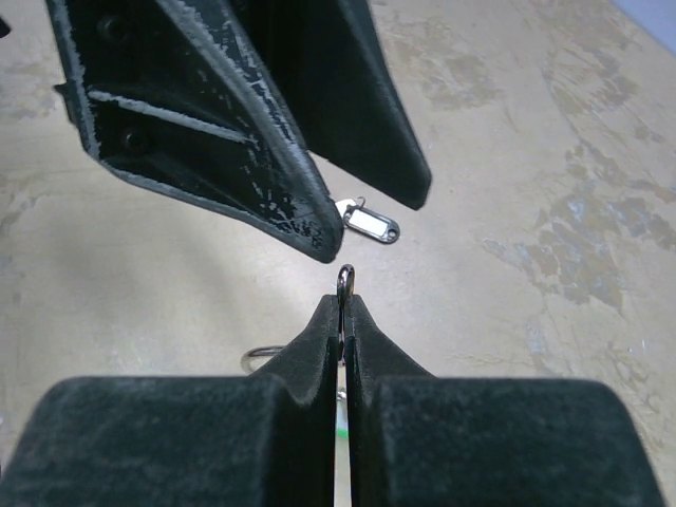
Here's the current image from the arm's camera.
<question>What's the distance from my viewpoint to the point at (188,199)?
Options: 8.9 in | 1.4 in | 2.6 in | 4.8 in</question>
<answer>4.8 in</answer>
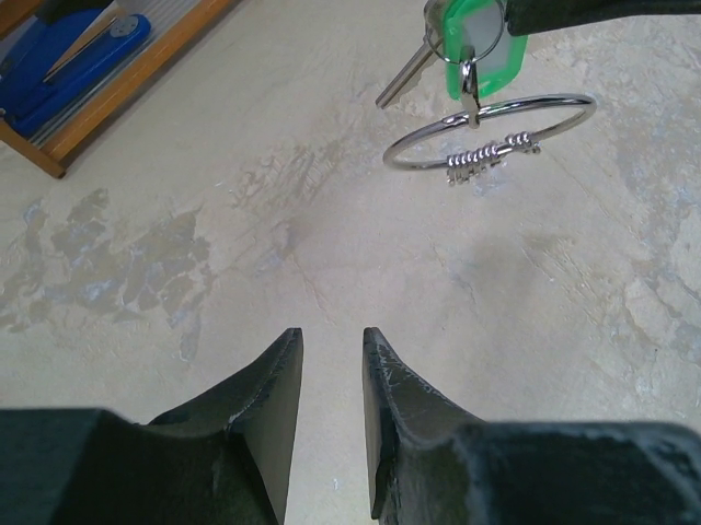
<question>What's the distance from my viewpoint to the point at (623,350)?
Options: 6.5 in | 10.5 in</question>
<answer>10.5 in</answer>
